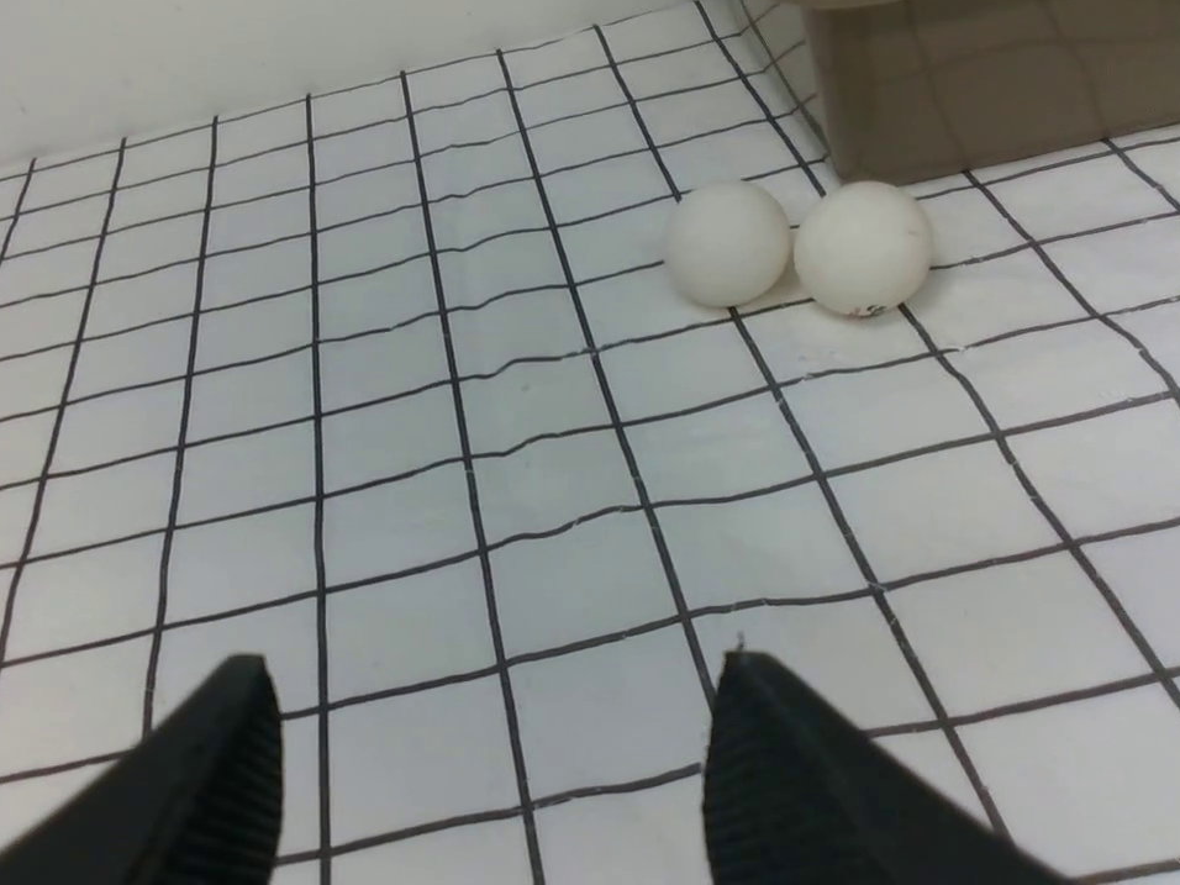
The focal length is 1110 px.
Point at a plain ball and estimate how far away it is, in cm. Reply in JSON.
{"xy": [730, 238], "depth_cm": 35.4}
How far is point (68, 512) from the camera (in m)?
0.368
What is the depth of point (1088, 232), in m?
0.363
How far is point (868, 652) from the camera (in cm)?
26.8
